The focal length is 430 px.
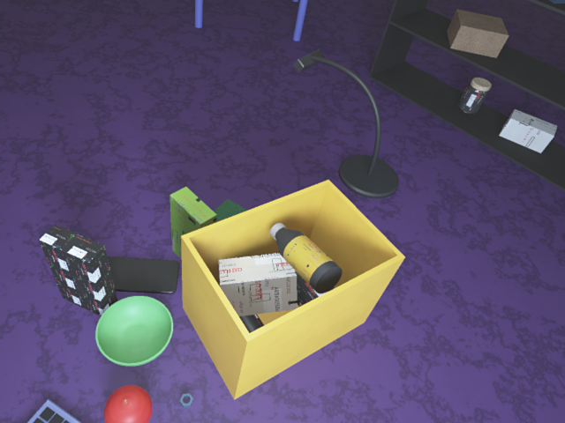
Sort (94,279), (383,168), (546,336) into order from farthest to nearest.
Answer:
1. (383,168)
2. (546,336)
3. (94,279)

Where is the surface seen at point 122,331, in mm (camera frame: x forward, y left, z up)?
(760, 292, -219)

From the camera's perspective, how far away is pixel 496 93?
159.9 cm

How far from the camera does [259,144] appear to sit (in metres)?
1.194

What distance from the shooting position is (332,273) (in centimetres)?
67.4

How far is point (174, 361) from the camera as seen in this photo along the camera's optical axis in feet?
2.442

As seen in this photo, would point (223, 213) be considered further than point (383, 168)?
No

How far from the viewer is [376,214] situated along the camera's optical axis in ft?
3.536

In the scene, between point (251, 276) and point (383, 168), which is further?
point (383, 168)

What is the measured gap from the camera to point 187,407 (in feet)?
2.287

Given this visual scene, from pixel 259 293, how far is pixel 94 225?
434mm

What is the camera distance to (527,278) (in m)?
1.016

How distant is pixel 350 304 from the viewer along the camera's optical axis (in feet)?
2.354

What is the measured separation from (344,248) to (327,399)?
269 millimetres

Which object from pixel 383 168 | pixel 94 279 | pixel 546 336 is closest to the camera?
pixel 94 279

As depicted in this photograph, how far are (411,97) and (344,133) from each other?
35.0 centimetres

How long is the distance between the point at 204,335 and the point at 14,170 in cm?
64.0

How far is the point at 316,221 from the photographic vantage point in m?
0.869

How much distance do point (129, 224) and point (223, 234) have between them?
328 mm

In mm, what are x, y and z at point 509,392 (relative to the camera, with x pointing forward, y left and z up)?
(817, -417, -334)

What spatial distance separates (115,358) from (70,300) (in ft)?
0.512

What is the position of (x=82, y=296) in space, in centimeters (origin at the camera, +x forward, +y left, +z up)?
(74.5, 35.9, -15.3)

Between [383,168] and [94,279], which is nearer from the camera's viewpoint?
[94,279]
